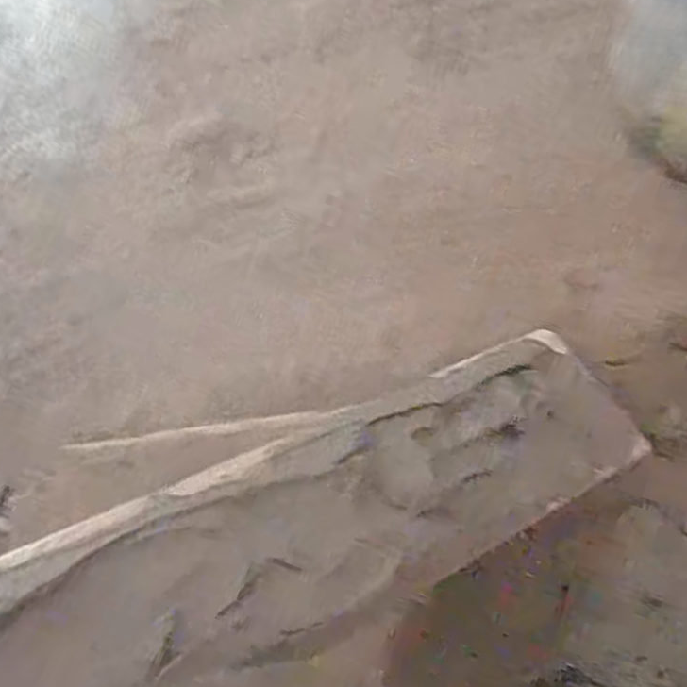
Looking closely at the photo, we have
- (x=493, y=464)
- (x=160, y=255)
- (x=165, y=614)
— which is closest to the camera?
(x=165, y=614)

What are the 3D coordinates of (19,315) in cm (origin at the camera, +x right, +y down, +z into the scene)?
(-26.8, -2.3, 59.8)

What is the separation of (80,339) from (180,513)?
227 mm

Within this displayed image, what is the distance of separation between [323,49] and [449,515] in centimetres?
44.6

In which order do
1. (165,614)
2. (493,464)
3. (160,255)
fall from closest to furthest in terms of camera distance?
(165,614) → (493,464) → (160,255)

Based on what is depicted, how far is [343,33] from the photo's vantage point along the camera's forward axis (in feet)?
2.25

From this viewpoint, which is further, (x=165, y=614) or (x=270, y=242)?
(x=270, y=242)

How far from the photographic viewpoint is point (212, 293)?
62.2cm

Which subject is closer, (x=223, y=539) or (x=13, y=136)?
(x=223, y=539)

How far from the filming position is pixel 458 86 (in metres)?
0.68

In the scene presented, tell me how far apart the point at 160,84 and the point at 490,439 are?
429mm

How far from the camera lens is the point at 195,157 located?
0.65 m

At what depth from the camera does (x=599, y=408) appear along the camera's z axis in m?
0.58

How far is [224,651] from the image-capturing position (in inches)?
15.59

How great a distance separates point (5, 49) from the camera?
2.122ft

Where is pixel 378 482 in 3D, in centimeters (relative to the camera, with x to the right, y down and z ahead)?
(2.3, 9.2, 48.2)

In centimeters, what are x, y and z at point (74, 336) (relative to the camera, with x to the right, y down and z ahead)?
(-22.3, -0.6, 59.9)

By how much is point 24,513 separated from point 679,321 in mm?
551

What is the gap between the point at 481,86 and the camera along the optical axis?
67.9 centimetres

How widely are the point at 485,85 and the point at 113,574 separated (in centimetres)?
52.8

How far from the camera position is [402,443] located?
50.8cm

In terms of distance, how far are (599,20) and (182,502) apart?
56.8cm

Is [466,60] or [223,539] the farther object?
[466,60]
